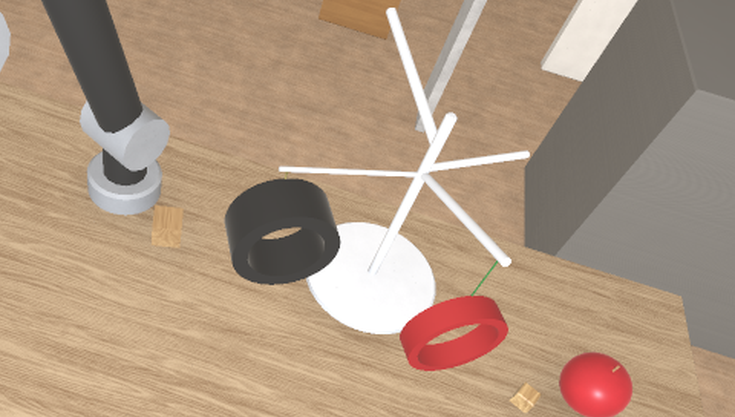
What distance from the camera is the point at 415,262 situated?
0.814m

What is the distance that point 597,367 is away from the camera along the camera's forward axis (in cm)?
72.2

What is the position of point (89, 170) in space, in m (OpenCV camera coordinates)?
(-0.327, -0.046, 0.732)

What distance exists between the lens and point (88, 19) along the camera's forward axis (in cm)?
53.4

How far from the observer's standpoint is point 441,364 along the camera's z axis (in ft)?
2.091

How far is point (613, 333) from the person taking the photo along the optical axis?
850 mm

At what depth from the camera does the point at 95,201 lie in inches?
28.98

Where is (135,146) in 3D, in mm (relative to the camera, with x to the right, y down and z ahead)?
(-249, -68, 676)

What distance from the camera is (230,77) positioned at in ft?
6.926

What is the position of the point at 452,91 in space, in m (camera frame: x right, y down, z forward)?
(0.283, -0.405, 2.397)

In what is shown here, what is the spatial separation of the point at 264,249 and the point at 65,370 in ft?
0.768

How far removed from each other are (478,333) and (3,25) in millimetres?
481

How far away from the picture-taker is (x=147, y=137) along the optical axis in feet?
2.247

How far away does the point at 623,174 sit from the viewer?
1532 millimetres
